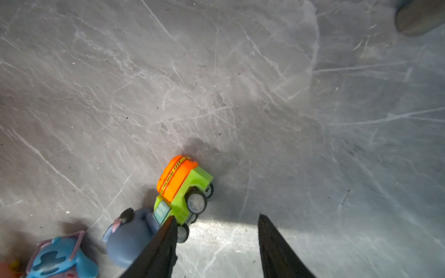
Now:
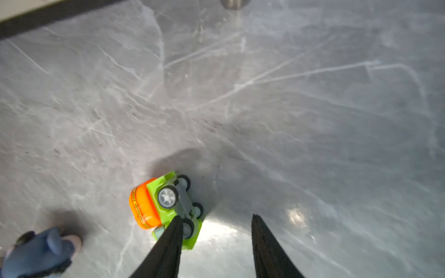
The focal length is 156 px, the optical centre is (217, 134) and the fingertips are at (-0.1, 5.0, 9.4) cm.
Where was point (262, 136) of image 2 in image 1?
[403, 174]
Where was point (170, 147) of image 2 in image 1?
[300, 157]
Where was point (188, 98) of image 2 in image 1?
[332, 112]
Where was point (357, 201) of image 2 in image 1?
out of view
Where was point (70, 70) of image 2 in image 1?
[200, 43]
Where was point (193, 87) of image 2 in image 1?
[341, 102]
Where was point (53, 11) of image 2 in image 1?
out of view
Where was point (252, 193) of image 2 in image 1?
[378, 227]
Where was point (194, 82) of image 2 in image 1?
[344, 98]
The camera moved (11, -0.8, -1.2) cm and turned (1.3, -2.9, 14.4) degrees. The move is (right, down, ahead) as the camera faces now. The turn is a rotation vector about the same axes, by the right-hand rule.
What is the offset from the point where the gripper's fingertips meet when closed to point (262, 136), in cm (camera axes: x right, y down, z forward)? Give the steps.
Same point in image 1: (403, 174)
Lens distortion: small
With the camera's turn undone = (403, 174) rotated by (-1.3, 2.9, -14.4) degrees = (429, 129)
Parallax in x = 429 - 262 = 167 px
Pixels from centre = 429 - 217 = 212 px
Depth = (focal length * move right - pixels from centre * move ahead) / parallax = (156 * 11 - 212 * (-1.2)) / 167 = (1716 - (-254.4)) / 167 = 1970.4 / 167 = 11.8 cm
Right of the camera = (x - centre x) * depth / focal length = (262 - 217) * 11.8 / 156 = 3.4 cm
Down from the camera = (y - centre y) * depth / focal length = (136 - 134) * 11.8 / 156 = 0.2 cm
From the fingertips = (right, down, depth) - fingertips = (3.4, 0.2, 11.8) - (-0.1, 5.0, 9.4) = (3.5, -4.8, 2.4) cm
Between the fingers? no
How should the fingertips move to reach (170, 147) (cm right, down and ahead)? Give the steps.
Same point in image 1: (300, 157)
Lens distortion: small
With the camera's turn undone = (300, 157) rotated by (-1.3, 2.9, -14.4) degrees = (314, 138)
Parallax in x = 314 - 170 = 144 px
Pixels from centre = 314 - 217 = 97 px
Depth = (focal length * move right - pixels from centre * move ahead) / parallax = (156 * 11 - 97 * (-1.2)) / 144 = (1716 - (-116.4)) / 144 = 1832.4 / 144 = 12.7 cm
Right of the camera = (x - centre x) * depth / focal length = (170 - 217) * 12.7 / 156 = -3.8 cm
Down from the camera = (y - centre y) * depth / focal length = (147 - 134) * 12.7 / 156 = 1.1 cm
From the fingertips = (right, down, depth) - fingertips = (-3.8, 1.1, 12.7) - (-0.1, 5.0, 9.4) = (-3.7, -3.9, 3.3) cm
Between the fingers? no
